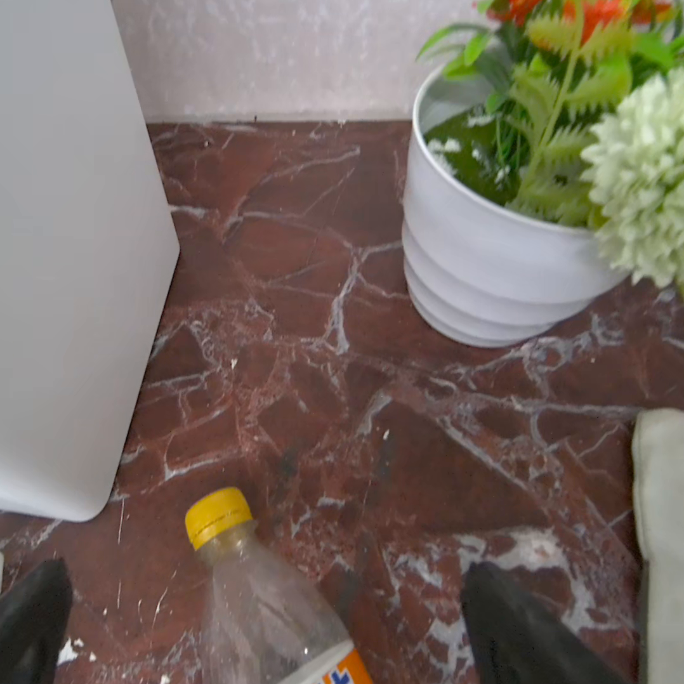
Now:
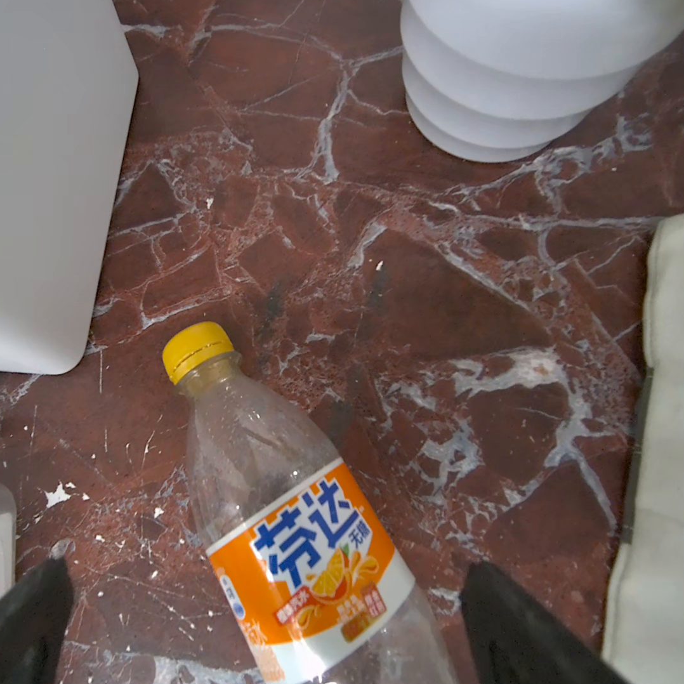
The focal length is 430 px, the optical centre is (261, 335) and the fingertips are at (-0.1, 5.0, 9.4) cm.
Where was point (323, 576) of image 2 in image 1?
out of view
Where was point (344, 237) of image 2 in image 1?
[354, 405]
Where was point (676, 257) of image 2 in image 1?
[657, 450]
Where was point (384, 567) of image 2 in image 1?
out of view
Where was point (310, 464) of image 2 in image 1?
[320, 640]
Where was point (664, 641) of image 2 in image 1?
out of view
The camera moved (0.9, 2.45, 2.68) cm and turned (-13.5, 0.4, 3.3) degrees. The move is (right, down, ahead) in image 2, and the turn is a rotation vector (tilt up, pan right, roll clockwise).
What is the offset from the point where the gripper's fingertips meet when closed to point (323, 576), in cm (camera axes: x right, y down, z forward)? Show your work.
In image 1: out of view, so can't triangulate
Estimated depth ≈ 13.4 cm
Right of the camera ≈ 2.0 cm
Down from the camera ≈ 7.0 cm
From the fingertips = (right, down, depth) - fingertips = (2.0, 7.0, 13.4) - (-0.1, 5.0, 9.4) = (2.1, 2.0, 4.0) cm
Between the fingers? no
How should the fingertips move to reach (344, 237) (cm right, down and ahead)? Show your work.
In image 1: (354, 405)
Lens distortion: small, but non-square pixels can throw off triangulation
Estimated depth ≈ 23.3 cm
Right of the camera ≈ 4.6 cm
Down from the camera ≈ -5.0 cm
From the fingertips = (right, down, depth) - fingertips = (4.6, -5.0, 23.3) - (-0.1, 5.0, 9.4) = (4.7, -10.0, 13.9) cm
Between the fingers? no
